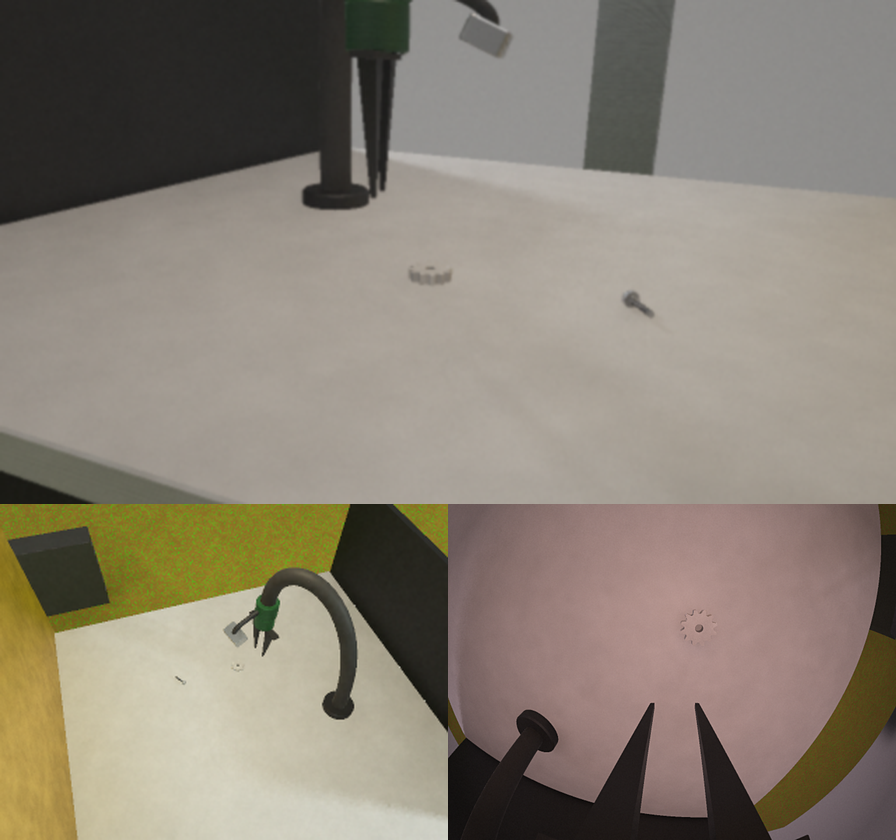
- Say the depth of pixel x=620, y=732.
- 26.1cm
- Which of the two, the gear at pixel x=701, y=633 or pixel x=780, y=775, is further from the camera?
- pixel x=780, y=775
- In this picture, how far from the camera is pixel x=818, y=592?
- 17.4cm
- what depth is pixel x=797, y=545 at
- 15.1cm
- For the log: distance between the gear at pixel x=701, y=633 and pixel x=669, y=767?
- 24.2cm
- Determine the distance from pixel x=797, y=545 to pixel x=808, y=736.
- 34.0cm
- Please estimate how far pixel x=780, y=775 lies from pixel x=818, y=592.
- 39.8cm
